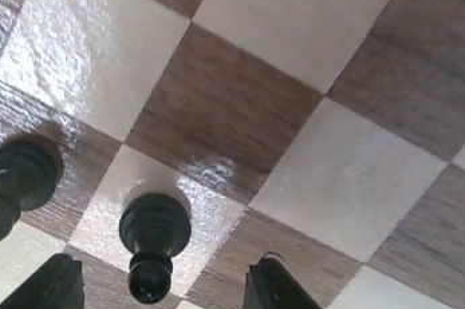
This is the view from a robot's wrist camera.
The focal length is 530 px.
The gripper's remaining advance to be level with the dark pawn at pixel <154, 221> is 1.7 cm.
